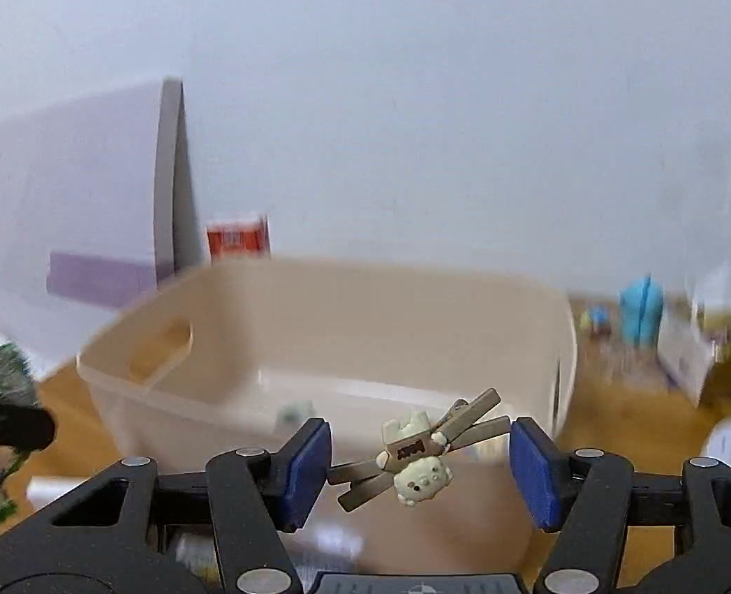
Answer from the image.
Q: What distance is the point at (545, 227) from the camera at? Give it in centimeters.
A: 60.1
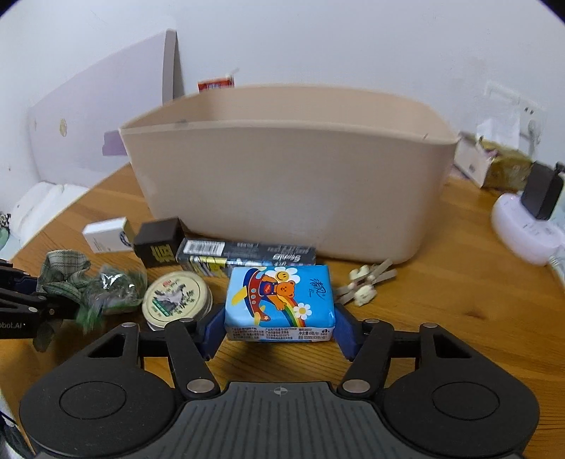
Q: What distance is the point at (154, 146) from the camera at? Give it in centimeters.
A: 18.0
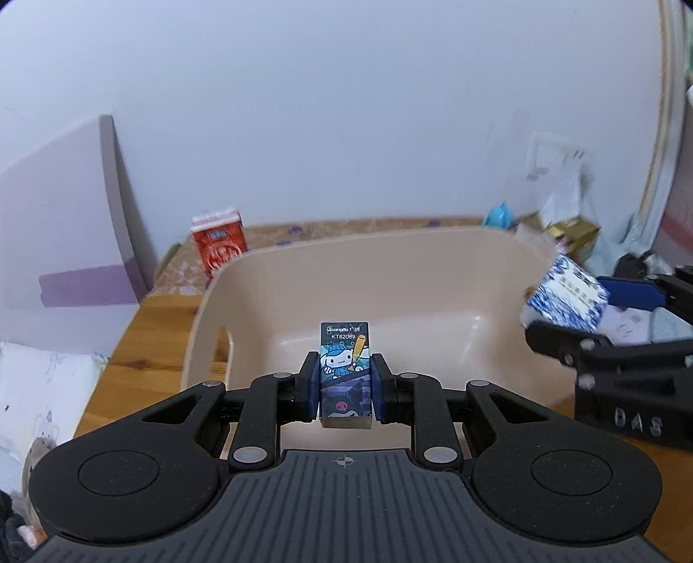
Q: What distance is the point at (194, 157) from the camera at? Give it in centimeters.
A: 50.5
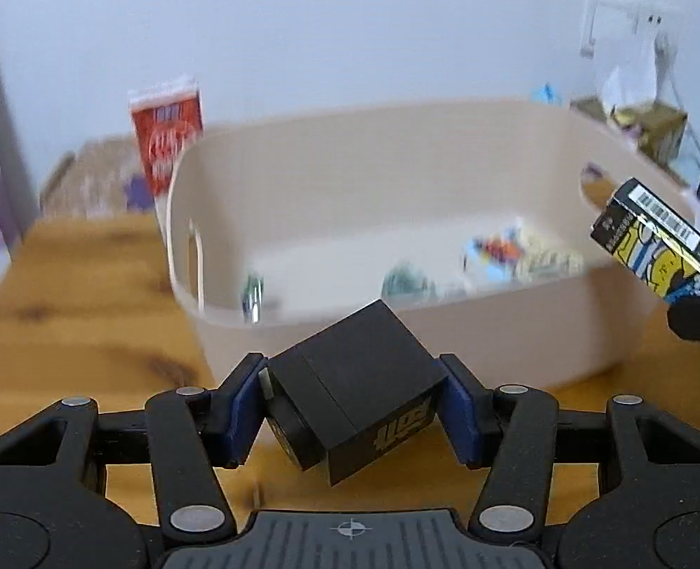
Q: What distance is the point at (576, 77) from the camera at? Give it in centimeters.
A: 63.6
